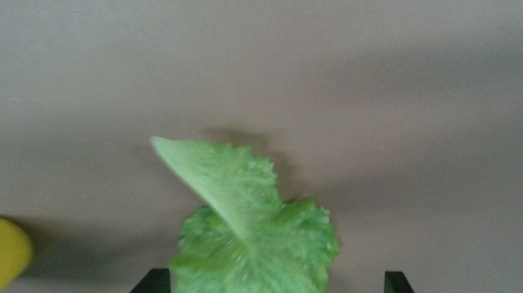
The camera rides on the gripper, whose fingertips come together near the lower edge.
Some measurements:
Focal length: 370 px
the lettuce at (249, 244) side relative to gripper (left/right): left
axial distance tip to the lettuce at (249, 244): 0.06 meters
